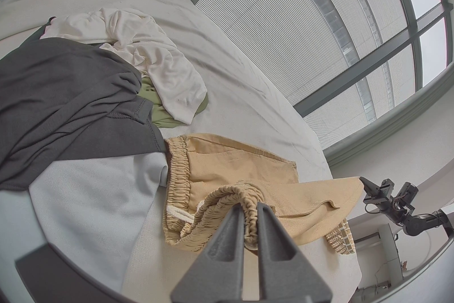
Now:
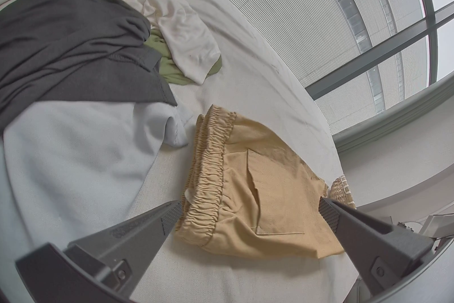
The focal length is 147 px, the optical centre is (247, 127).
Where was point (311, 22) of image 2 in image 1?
[295, 43]
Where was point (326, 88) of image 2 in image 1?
[317, 102]
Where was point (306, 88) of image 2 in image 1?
[296, 105]
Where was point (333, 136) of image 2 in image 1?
[325, 151]
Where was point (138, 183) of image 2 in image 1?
[141, 219]
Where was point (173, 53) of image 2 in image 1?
[163, 100]
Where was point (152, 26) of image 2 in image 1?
[143, 75]
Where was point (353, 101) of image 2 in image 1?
[341, 116]
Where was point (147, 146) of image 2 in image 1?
[147, 189]
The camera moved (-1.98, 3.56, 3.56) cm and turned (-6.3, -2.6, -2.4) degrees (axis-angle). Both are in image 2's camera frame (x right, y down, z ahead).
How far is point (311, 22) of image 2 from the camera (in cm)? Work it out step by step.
Same point in image 1: (295, 43)
Lens distortion: too large to triangulate
Estimated depth ≈ 95.4 cm
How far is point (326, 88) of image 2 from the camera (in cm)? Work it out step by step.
Same point in image 1: (317, 102)
Lens distortion: too large to triangulate
Estimated depth ≈ 128.0 cm
